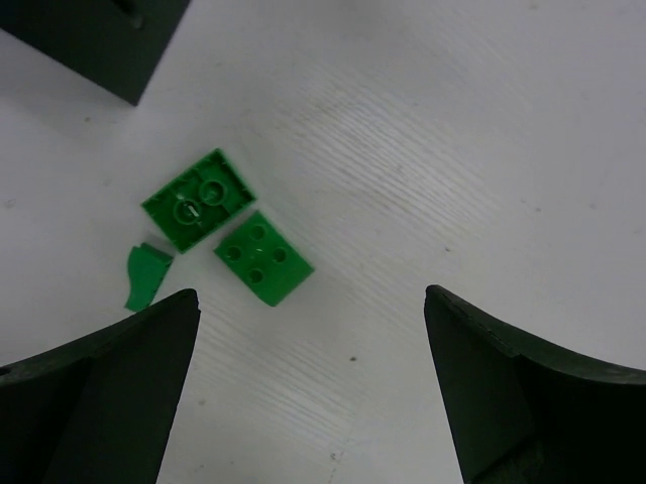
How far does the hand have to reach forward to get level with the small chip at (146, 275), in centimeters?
About 3.9 cm, forward only.
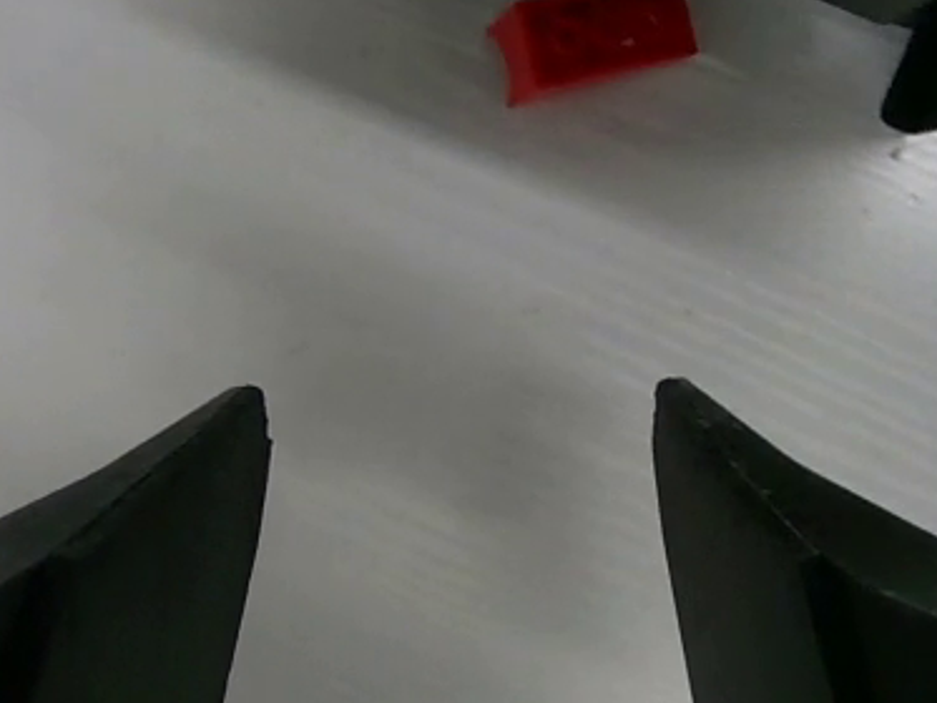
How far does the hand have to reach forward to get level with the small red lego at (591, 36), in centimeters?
About 6.4 cm, forward only.
